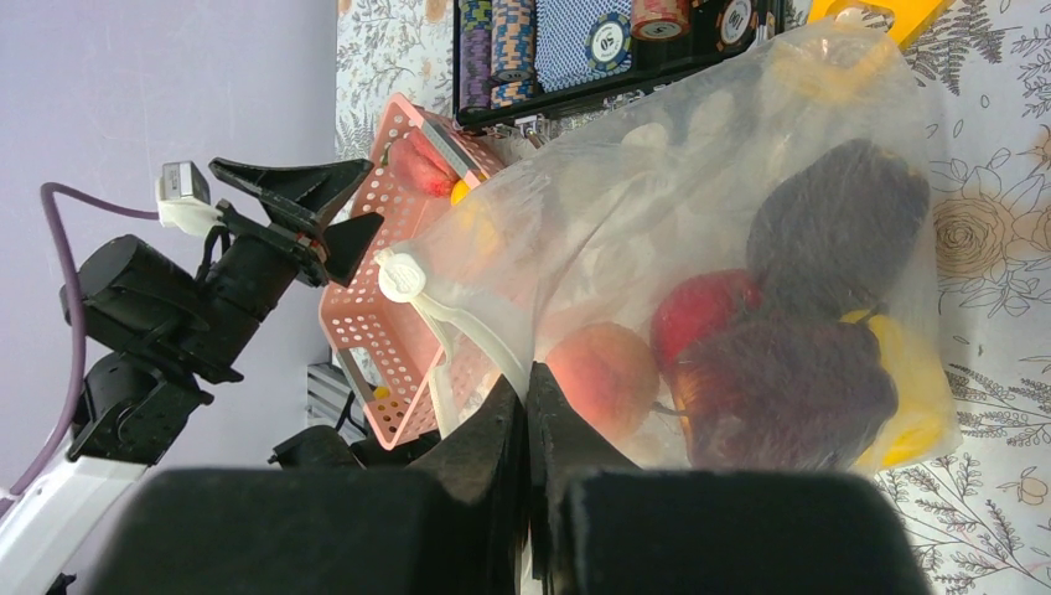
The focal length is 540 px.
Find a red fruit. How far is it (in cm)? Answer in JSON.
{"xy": [418, 136], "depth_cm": 48.6}
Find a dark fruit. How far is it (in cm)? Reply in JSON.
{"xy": [840, 217], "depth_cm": 23.8}
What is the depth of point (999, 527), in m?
0.27
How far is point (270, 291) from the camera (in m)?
0.43
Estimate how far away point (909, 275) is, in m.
0.26
